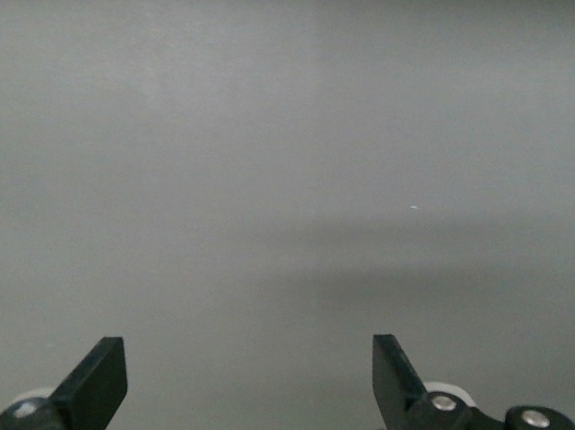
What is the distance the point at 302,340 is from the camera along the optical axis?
61.0cm

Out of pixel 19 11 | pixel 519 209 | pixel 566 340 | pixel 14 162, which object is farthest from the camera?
pixel 566 340

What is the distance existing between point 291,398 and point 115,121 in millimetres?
460

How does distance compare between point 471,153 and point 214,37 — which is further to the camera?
point 471,153

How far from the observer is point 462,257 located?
594 mm

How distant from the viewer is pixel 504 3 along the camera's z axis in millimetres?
525

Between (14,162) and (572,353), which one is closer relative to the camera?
(14,162)

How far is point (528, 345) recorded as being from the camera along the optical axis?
628 mm

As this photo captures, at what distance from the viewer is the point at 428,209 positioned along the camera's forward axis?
22.72 inches

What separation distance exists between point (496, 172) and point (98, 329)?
1.933 feet

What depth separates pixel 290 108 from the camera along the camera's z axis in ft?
1.77

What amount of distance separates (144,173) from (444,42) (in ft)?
1.37

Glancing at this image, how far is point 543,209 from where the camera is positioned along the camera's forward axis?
585mm

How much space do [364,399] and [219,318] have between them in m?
0.25

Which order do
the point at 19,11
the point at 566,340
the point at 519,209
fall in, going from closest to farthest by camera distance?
the point at 19,11, the point at 519,209, the point at 566,340

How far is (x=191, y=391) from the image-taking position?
0.62 metres

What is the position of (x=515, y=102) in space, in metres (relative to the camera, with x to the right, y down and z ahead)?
(0.296, -0.147, 0.552)

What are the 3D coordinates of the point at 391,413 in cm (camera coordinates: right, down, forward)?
(3.1, 5.9, 12.9)

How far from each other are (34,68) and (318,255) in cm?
43.6

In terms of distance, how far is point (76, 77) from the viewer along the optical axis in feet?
1.70

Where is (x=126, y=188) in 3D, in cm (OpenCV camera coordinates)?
(-21.2, -3.5, 55.2)

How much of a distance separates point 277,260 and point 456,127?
0.29 m

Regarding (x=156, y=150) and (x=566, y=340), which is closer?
(x=156, y=150)
